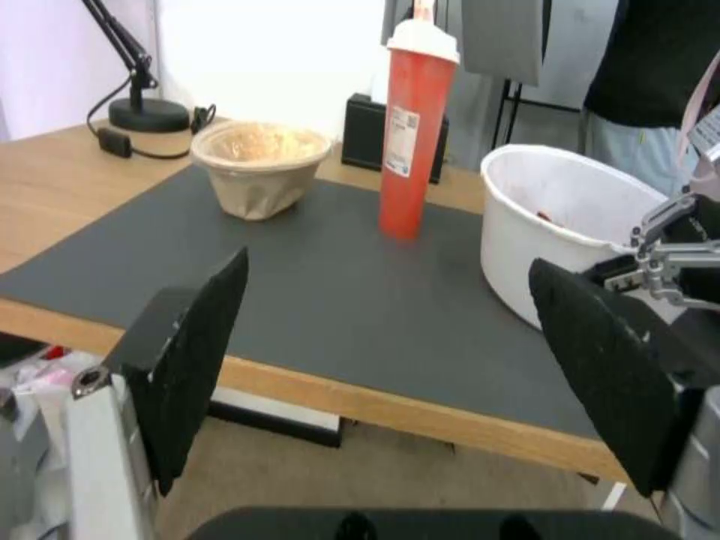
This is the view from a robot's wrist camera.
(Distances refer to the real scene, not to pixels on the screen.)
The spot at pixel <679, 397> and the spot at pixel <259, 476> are 46.3in apart.
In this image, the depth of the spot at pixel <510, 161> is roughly 17.6in.
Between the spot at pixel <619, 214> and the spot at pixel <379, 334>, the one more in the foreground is the spot at pixel <379, 334>.
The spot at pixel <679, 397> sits 2.9in from the camera.
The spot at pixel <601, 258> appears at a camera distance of 11.8in.
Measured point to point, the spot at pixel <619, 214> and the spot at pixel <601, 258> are 6.4in apart.
